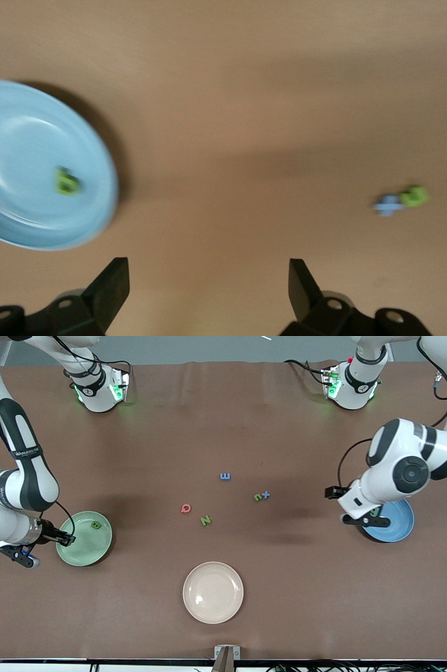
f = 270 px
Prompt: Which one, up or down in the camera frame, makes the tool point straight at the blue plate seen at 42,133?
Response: up

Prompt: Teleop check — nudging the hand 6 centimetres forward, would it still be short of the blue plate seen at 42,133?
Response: yes

